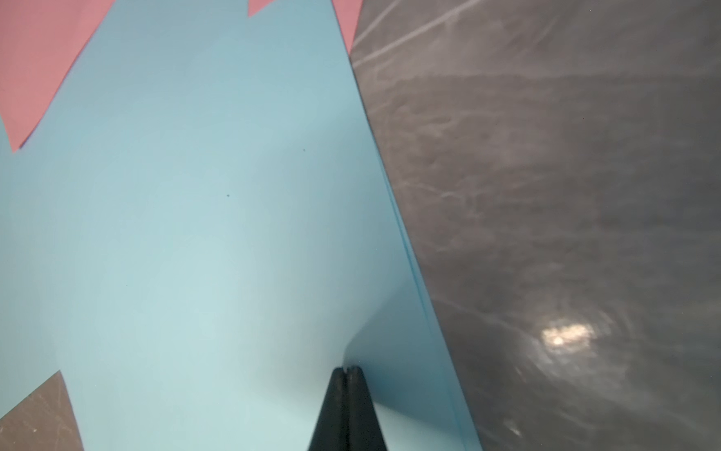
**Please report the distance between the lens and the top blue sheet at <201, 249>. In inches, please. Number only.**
4.5

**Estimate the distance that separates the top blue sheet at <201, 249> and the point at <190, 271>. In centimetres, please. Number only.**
1.2

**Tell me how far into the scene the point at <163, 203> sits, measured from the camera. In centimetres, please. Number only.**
11.7

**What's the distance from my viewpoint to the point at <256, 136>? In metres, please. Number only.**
0.100

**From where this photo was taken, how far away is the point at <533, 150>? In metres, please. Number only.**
0.077

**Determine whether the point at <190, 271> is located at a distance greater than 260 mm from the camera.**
No

